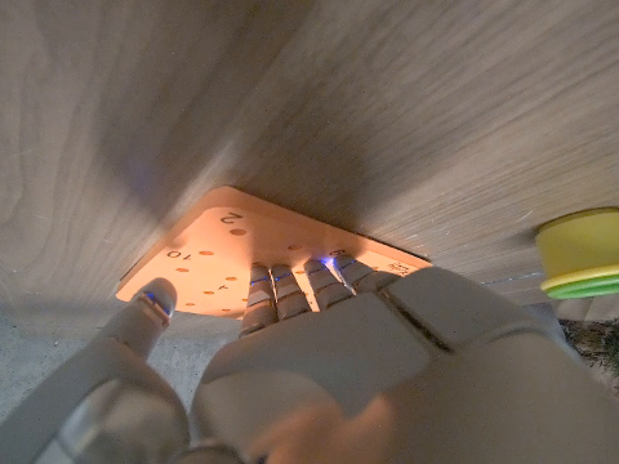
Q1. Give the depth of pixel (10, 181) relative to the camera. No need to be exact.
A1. 8 cm

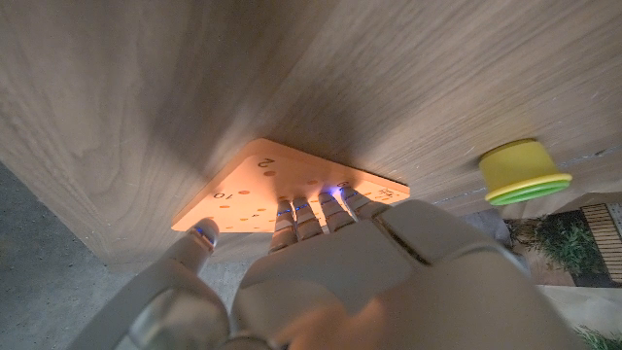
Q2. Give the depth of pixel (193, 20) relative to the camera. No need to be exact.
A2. 5 cm

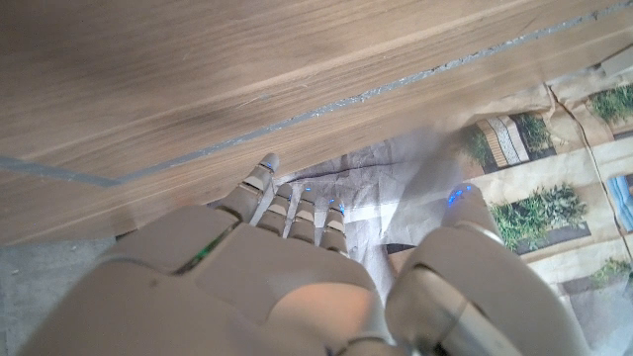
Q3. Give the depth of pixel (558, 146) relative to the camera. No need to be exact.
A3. 54 cm

